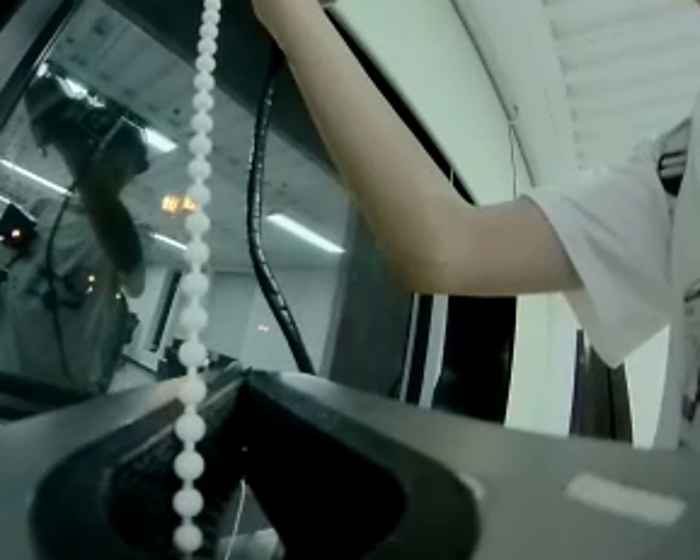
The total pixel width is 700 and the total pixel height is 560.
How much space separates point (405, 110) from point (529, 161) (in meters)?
1.587

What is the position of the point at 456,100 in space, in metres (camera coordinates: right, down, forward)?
(0.307, -0.463, 0.926)

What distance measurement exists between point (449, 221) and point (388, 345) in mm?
437

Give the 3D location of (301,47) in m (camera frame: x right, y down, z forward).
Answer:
(-0.026, -0.159, 0.219)

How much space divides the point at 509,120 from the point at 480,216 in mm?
1639

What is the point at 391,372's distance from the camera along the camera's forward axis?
0.703 meters

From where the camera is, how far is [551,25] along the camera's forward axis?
4.509 feet

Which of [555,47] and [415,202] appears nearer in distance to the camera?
[415,202]

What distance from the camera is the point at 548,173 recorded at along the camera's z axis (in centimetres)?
217.0

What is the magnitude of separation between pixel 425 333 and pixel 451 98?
1.969ft

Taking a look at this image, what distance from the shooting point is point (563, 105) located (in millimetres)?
1780

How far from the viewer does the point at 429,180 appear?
0.281 metres

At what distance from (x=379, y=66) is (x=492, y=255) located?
454mm

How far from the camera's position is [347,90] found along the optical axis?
0.239 meters

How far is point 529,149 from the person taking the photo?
187.5cm

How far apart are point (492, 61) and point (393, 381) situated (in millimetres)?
1301

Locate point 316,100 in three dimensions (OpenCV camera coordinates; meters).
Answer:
(-0.020, -0.128, 0.242)

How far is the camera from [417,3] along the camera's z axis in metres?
0.774

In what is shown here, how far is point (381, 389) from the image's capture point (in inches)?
26.86
